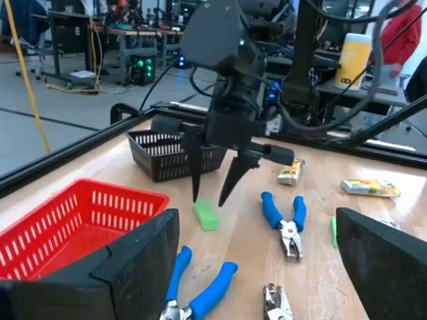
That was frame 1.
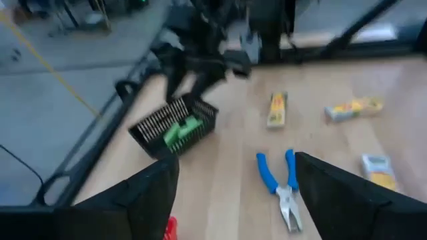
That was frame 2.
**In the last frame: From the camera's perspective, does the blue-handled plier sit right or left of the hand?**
right

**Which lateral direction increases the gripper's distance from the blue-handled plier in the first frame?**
left

